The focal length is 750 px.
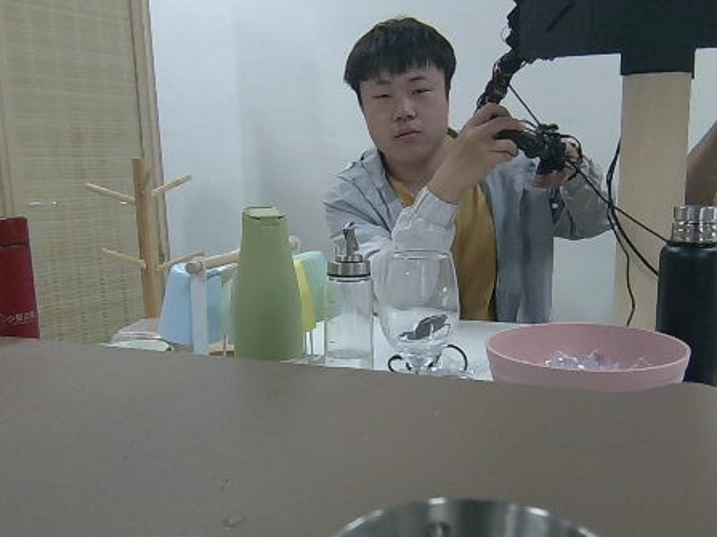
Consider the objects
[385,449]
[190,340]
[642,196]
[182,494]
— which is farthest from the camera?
[642,196]

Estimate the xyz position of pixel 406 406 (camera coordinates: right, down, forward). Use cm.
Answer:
(3.5, 10.1, 54.1)

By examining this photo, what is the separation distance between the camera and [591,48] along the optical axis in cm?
109.8

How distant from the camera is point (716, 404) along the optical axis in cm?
51.8

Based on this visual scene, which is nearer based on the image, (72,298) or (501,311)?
(501,311)

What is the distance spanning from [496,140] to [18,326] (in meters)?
0.704

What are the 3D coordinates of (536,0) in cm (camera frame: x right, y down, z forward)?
(26.4, -39.6, 112.1)

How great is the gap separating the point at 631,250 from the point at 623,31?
1.030ft

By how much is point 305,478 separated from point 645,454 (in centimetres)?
20.5

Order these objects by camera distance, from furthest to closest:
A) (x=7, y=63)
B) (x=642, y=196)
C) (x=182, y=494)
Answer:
(x=7, y=63)
(x=642, y=196)
(x=182, y=494)

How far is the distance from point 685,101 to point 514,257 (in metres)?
0.457

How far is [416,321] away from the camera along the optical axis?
2.279ft

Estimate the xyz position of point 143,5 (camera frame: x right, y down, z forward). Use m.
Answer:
(-0.544, -0.666, 1.968)

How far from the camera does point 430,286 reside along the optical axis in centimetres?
69.4

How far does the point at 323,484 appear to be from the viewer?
41.2cm

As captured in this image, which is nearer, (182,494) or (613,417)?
(182,494)

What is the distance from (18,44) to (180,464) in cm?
151.3

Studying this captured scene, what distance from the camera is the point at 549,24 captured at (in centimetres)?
111.9

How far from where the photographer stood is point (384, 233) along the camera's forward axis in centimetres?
142.4

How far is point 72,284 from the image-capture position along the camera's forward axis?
1842 millimetres

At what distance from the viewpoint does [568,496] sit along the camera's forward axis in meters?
0.386

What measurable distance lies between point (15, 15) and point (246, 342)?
1.283 metres

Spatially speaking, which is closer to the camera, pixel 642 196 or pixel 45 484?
pixel 45 484
